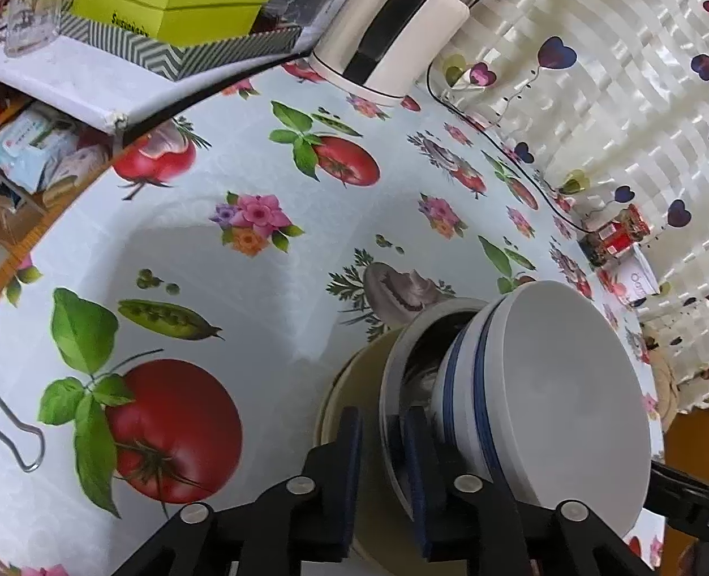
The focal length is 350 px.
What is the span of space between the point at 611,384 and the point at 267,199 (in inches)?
9.12

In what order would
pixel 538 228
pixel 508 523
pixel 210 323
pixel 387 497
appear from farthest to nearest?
pixel 538 228 > pixel 210 323 > pixel 387 497 > pixel 508 523

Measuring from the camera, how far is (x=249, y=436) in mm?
146

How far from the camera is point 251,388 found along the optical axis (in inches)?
6.27

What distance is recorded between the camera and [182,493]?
0.118 m

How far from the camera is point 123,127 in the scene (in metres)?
0.218

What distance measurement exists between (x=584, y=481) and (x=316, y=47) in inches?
19.66

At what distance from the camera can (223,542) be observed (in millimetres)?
56

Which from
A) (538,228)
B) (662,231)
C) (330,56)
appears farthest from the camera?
(662,231)

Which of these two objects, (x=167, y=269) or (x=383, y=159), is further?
(x=383, y=159)

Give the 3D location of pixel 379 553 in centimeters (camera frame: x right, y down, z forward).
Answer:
(0.8, 10.9, 11.3)

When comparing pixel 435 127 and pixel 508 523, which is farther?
pixel 435 127

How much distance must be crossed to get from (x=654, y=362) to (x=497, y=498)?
0.889m

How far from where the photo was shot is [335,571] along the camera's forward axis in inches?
4.89

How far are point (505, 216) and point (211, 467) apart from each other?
16.02 inches

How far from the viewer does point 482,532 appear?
0.053 meters

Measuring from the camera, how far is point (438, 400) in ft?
0.348

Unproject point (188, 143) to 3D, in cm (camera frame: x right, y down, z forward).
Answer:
(-12.2, -10.9, 22.1)

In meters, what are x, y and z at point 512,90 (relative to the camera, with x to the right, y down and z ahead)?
(0.258, -0.347, 0.483)

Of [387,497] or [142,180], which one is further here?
[142,180]

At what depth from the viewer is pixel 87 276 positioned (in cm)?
14.4

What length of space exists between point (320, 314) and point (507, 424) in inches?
5.37

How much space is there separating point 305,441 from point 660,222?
82.0 cm
